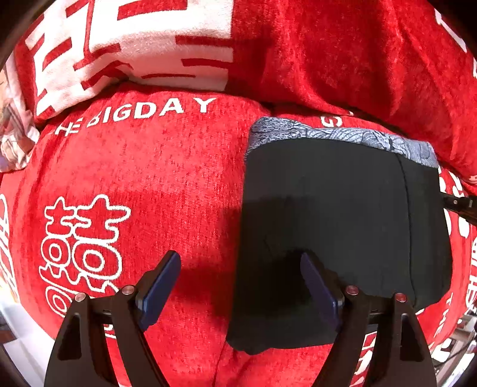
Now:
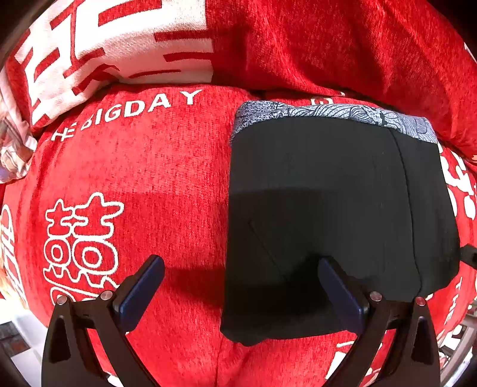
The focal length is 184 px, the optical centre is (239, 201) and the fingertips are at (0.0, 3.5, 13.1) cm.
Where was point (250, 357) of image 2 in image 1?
[249, 365]
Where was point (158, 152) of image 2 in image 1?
[168, 159]
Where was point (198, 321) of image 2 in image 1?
[200, 330]
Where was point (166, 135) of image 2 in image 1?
[177, 141]
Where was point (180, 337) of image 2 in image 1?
[182, 344]
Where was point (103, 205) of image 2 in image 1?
[108, 208]
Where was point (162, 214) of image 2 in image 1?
[170, 223]
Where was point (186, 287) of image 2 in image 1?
[191, 297]
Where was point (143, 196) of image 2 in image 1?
[151, 203]
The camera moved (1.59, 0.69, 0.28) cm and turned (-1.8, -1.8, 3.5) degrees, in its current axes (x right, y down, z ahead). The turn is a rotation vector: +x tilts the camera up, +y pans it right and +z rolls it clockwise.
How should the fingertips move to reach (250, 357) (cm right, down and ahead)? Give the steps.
Match in image 1: (249, 365)
Lens distortion: too large to triangulate
Estimated depth ≈ 15.5 cm
Right of the camera ≈ 1.2 cm
Down from the camera ≈ 18.2 cm
Offset = (right, down, depth) - fingertips = (1.2, 18.2, 15.5) - (0.0, 3.5, 13.1) = (1.2, 14.7, 2.4) cm
If I closed now, would that point be between the fingertips? no
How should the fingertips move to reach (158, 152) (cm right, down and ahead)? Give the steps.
Match in image 1: (168, 159)
Lens distortion: too large to triangulate
Estimated depth ≈ 18.5 cm
Right of the camera ≈ -9.1 cm
Down from the camera ≈ -5.4 cm
Offset = (right, down, depth) - fingertips = (-9.1, -5.4, 18.5) - (0.0, 3.5, 13.1) = (-9.1, -8.9, 5.4) cm
If I closed now, would that point be between the fingertips? no
